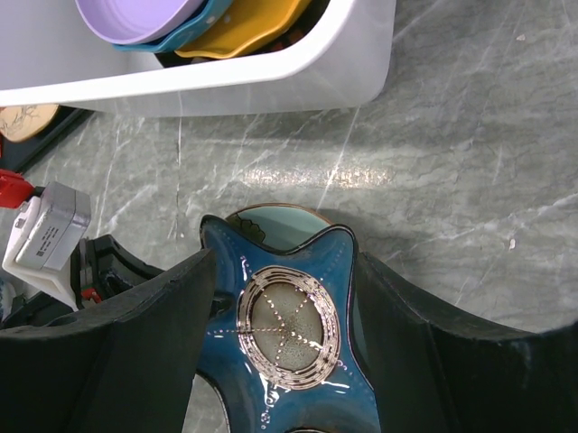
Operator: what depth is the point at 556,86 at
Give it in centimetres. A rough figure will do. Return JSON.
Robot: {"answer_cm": 25}
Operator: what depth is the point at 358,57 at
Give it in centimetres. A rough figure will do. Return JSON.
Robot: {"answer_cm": 20}
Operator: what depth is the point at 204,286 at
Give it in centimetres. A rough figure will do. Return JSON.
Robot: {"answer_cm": 13}
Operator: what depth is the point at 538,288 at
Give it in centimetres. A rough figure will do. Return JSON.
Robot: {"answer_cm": 26}
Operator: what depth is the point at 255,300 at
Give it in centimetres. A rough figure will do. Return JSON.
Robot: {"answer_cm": 32}
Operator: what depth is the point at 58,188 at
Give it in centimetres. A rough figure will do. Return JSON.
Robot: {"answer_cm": 21}
